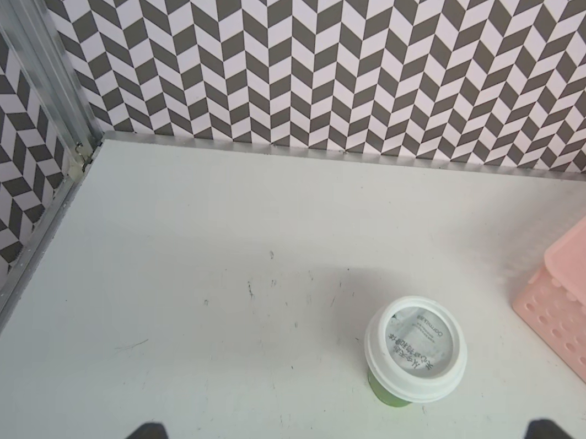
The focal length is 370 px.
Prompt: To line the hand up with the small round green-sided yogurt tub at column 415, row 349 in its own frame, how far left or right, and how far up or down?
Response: Right by 65 mm / down by 112 mm.

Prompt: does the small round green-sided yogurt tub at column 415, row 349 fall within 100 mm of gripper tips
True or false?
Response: False.

